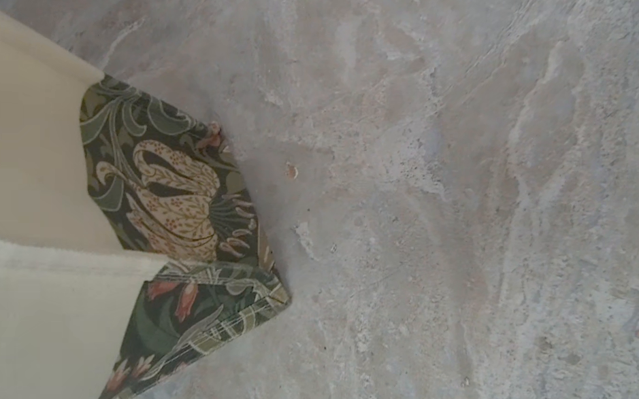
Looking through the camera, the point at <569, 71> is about 245mm away.
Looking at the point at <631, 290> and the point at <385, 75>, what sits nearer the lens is the point at <631, 290>.
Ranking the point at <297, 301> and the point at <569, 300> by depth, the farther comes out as the point at <297, 301>.
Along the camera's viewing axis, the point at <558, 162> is 235mm out.
